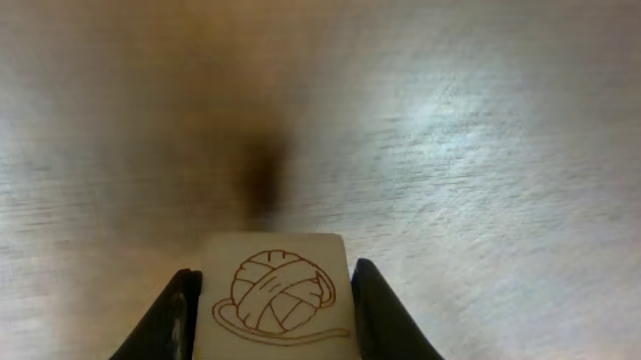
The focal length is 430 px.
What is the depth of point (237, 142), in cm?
10.1
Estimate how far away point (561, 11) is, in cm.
9.1
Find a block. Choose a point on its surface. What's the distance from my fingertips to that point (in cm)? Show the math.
Where the fingertips would meet: pixel (261, 292), depth ≈ 9.5 cm
Block: pixel (275, 307), depth ≈ 7.7 cm
Forward = object depth - fingertip depth = 7.7 - 9.5 = -1.8 cm
Right of the fingertips ≈ 0.3 cm
Down from the fingertips ≈ -0.4 cm
Straight-line distance = sqrt(forward^2 + right^2 + down^2) = sqrt((-1.8)^2 + 0.3^2 + (-0.4)^2) = 1.9 cm
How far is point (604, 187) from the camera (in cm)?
12.5
